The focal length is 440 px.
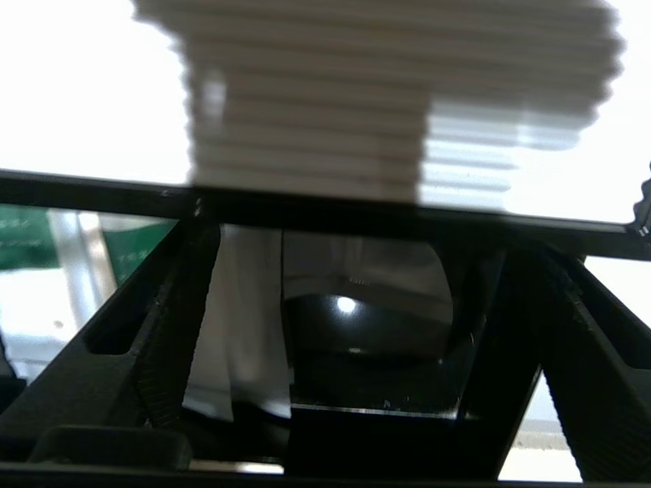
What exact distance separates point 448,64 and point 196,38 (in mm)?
51

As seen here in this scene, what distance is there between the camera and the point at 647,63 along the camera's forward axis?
91 millimetres

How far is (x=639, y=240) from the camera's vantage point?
0.10 metres

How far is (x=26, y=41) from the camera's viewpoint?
3.45 inches

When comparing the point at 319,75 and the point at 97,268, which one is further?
the point at 97,268

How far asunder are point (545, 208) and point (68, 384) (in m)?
0.10

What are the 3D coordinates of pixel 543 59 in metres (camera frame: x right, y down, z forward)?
(0.045, -0.038, 0.090)

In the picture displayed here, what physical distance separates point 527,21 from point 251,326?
0.422ft

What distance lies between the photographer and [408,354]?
18.2 cm

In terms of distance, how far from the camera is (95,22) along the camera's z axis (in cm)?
8.7

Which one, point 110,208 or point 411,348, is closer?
point 110,208

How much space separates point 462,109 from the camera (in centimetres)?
9.4

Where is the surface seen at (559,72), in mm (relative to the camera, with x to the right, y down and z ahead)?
(49, -36, 91)

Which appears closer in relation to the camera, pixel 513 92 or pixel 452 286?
pixel 513 92

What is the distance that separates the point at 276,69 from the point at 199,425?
5.87 inches

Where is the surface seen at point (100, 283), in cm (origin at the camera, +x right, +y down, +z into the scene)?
(-8.3, 1.5, 16.0)

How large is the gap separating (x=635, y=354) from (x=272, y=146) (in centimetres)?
8.6

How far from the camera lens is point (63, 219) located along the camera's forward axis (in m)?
0.15

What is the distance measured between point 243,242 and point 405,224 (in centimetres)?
6.7

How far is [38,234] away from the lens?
149 millimetres

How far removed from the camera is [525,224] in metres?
0.10
